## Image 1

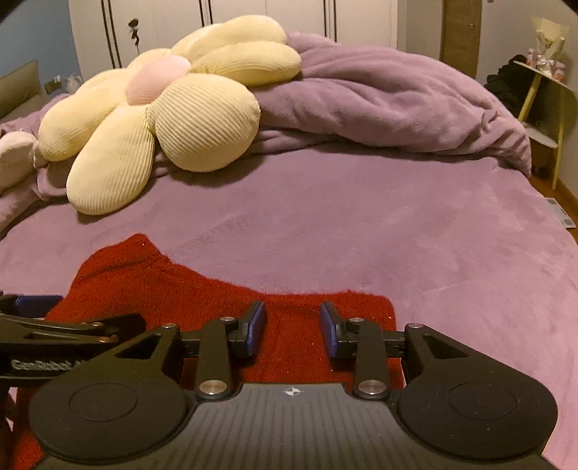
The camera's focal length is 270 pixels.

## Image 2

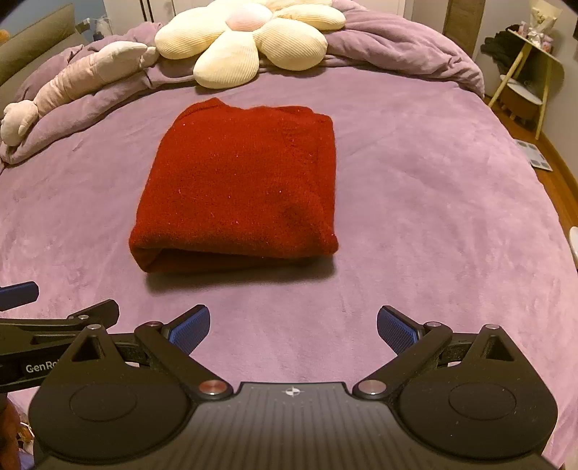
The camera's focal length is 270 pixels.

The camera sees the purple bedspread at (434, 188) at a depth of 34.7 cm.
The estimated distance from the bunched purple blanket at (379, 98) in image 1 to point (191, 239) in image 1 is 31.5 cm.
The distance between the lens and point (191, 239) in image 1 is 27.3 cm.
